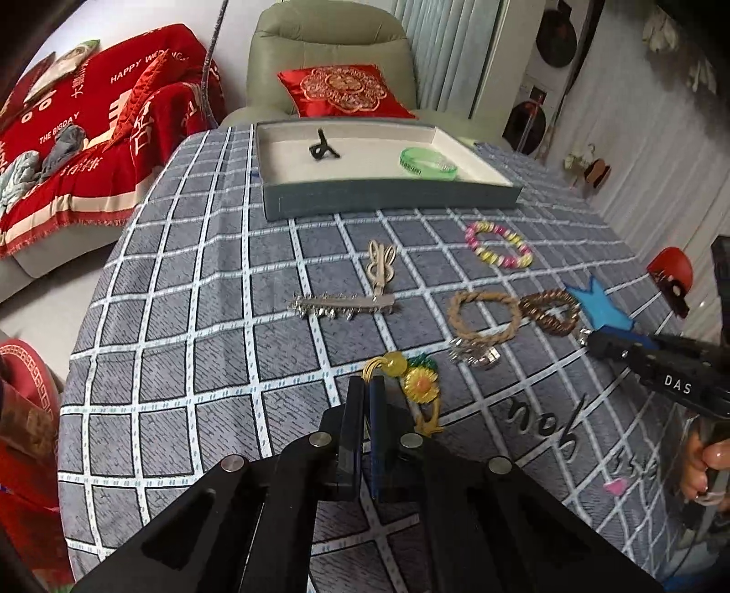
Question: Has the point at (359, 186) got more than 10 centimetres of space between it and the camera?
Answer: yes

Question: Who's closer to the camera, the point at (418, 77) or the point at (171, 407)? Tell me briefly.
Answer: The point at (171, 407) is closer.

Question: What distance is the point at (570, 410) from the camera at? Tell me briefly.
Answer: About 14.8 centimetres from the camera.

